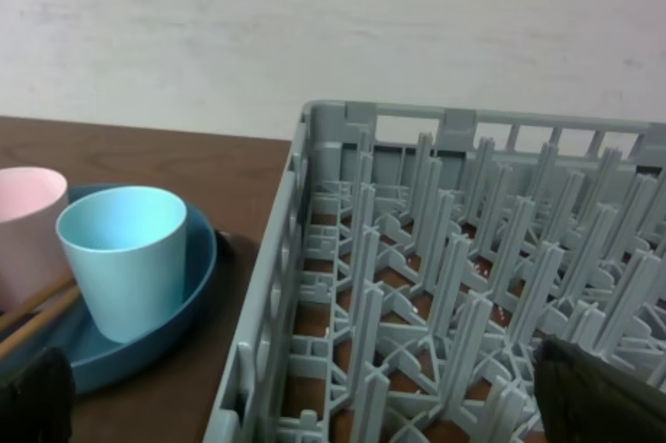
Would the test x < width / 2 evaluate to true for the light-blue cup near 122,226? Yes.
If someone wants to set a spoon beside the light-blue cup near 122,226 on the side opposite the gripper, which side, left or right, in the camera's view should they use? Left.
